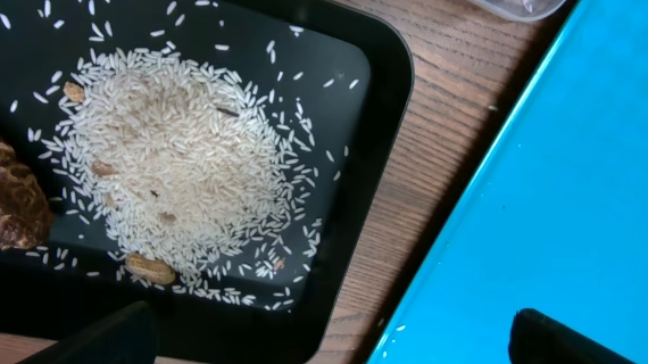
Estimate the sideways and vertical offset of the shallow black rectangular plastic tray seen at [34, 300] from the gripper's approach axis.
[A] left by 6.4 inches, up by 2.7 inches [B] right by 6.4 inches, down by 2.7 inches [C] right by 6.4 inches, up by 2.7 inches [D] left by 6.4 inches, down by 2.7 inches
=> D
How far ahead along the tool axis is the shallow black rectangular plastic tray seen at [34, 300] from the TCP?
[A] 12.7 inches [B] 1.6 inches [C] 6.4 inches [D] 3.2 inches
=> D
